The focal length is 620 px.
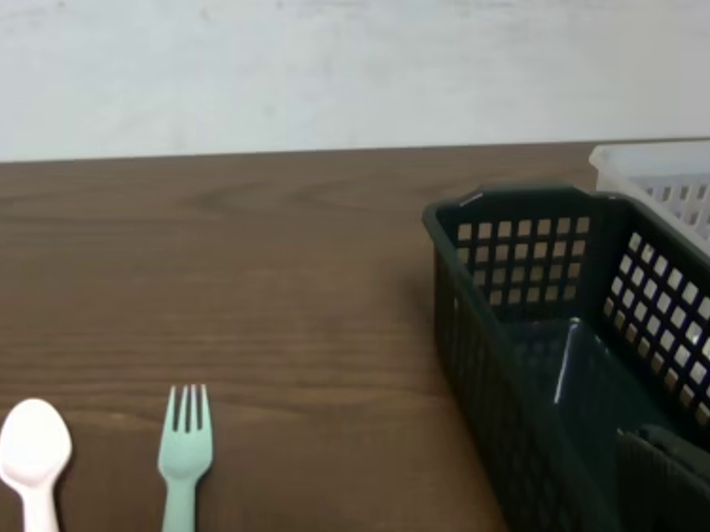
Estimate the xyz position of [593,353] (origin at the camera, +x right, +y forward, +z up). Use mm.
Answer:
(139, 371, -51)

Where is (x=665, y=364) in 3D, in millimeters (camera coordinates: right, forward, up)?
(159, 327, -50)

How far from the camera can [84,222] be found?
0.480m

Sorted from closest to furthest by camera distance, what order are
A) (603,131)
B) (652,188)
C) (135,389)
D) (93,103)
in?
(135,389) → (652,188) → (93,103) → (603,131)

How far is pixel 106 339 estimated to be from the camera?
14.44 inches

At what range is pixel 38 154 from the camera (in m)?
0.563

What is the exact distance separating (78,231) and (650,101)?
1.832 ft

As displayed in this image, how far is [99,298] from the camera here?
40.0cm

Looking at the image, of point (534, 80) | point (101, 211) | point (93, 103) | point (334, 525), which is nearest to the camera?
point (334, 525)

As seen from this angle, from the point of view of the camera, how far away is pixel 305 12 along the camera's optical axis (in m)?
0.525

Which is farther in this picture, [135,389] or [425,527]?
[135,389]

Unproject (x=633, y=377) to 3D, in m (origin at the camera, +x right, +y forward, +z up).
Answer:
(0.154, 0.353, -0.062)

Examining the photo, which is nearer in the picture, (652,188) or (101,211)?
(652,188)

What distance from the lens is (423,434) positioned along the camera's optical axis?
318 millimetres

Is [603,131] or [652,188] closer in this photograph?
[652,188]

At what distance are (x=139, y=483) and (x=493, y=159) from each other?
44.7 centimetres

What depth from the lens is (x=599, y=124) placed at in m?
0.638

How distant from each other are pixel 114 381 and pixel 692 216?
39.5 cm

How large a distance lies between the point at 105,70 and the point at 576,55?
43.8 cm

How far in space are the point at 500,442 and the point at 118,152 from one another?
1.494ft

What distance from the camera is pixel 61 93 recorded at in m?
0.533

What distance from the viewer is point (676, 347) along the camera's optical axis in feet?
1.046

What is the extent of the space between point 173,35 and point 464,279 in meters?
0.374
